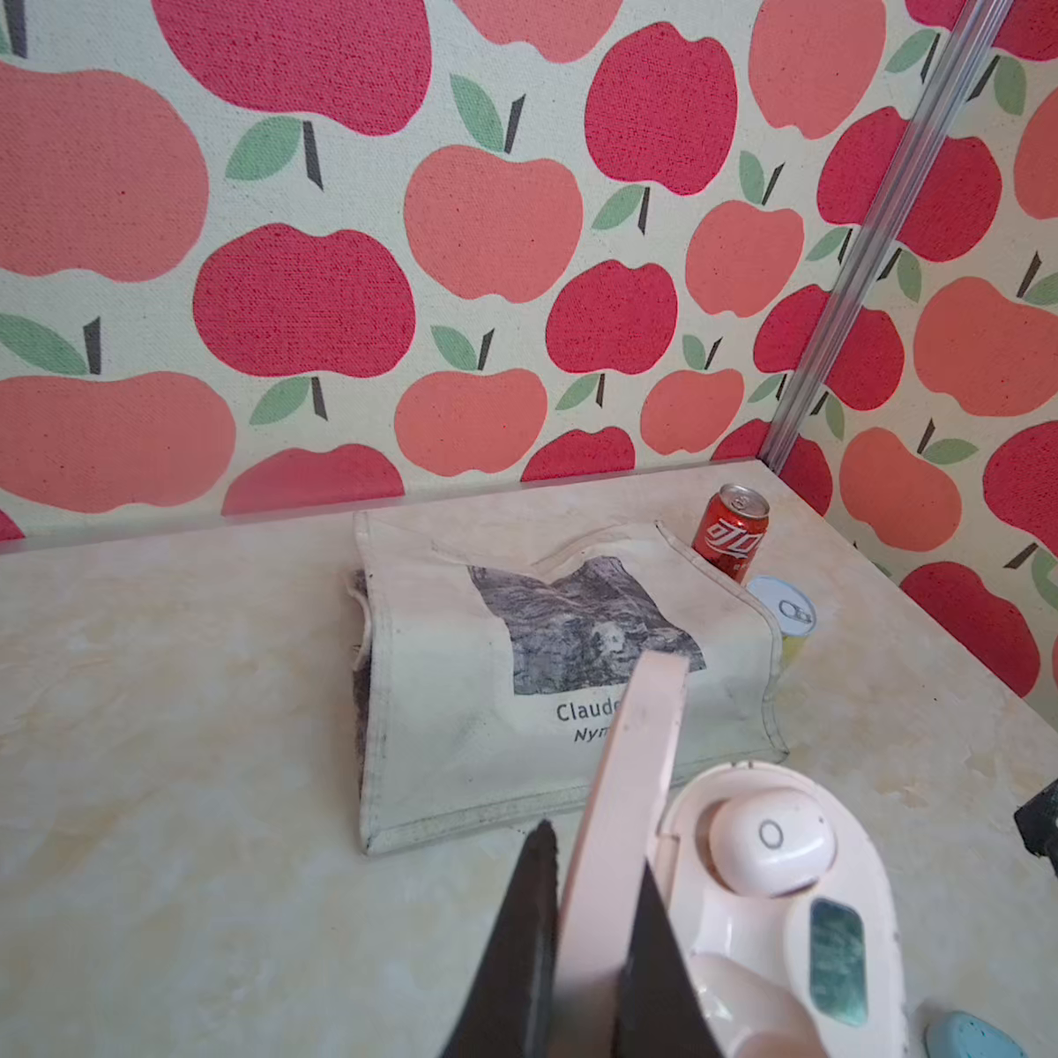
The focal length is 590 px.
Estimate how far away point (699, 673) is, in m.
0.479
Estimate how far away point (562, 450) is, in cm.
79.3
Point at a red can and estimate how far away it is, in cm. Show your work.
Position in the image: (736, 516)
Opposite edges: (714, 565), (750, 489)
Span in pixels = sqrt((750 - 714)^2 + (565 - 489)^2) = 84 px
True span ≈ 8.4 cm
Distance from the camera = focal length * true span / span in pixels = 590 * 8.4 / 84 = 59.0 cm
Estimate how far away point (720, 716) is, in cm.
50.5
